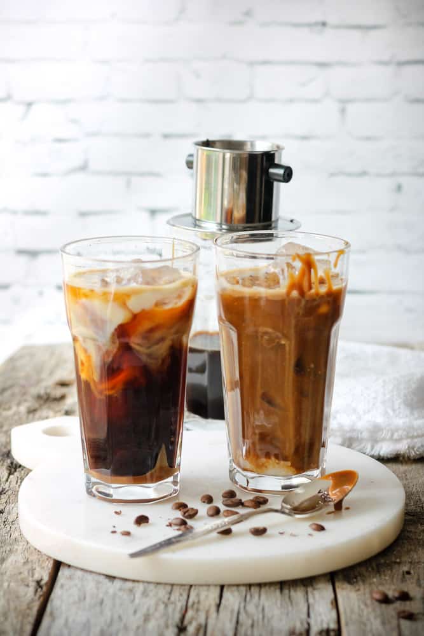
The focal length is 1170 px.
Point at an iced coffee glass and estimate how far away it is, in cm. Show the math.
Position in the image: (129, 359)
Opposite edges: (129, 236), (131, 500)
Apparent span = √((131 − 129)² + (500 − 236)²) = 264 px
Real span ≈ 15.4 cm
Distance = focal length × real span / apparent span = 1170 × 15.4 / 264 = 68.2 cm
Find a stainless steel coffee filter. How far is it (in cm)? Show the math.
Position in the image: (236, 184)
Opposite edges: (194, 185), (291, 177)
Apparent span = √((291 − 194)² + (185 − 177)²) = 97 px
Real span ≈ 6.9 cm
Distance = focal length × real span / apparent span = 1170 × 6.9 / 97 = 83.2 cm
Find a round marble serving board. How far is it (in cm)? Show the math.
Position in the image: (212, 554)
Opposite edges: (21, 500), (399, 532)
Apparent span = √((399 − 21)² + (532 − 500)²) = 379 px
Real span ≈ 21.5 cm
Distance = focal length × real span / apparent span = 1170 × 21.5 / 379 = 66.4 cm
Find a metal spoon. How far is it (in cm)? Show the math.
Position in the image: (288, 506)
Opposite edges: (130, 556), (357, 479)
Apparent span = √((357 − 130)² + (556 − 479)²) = 240 px
Real span ≈ 14.1 cm
Distance = focal length × real span / apparent span = 1170 × 14.1 / 240 = 68.7 cm
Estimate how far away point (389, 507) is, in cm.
67.9
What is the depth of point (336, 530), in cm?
65.4
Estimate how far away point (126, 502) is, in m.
0.692
